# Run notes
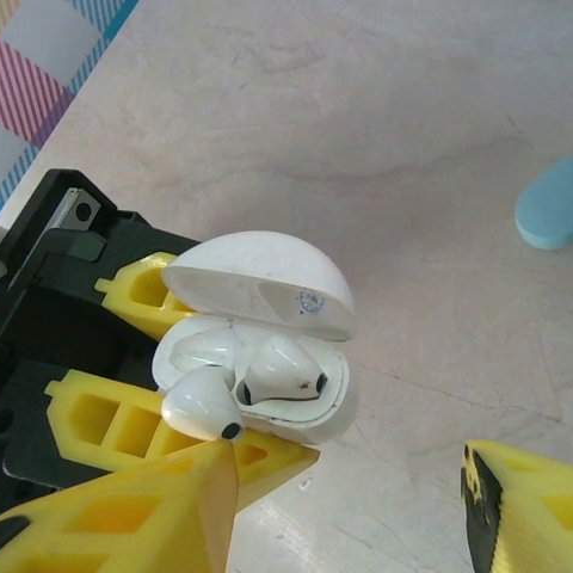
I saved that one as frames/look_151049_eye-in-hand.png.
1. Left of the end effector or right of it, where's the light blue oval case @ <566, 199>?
right
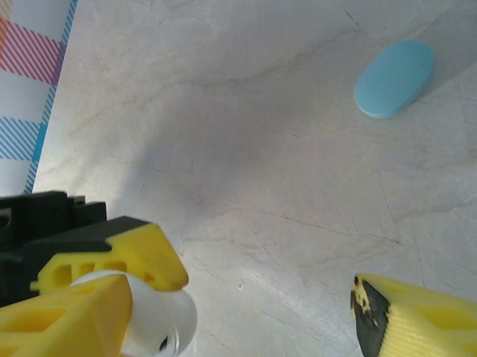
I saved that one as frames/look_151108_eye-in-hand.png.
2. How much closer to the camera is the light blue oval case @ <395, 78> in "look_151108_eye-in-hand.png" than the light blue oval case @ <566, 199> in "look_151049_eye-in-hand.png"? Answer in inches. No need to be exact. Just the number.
2
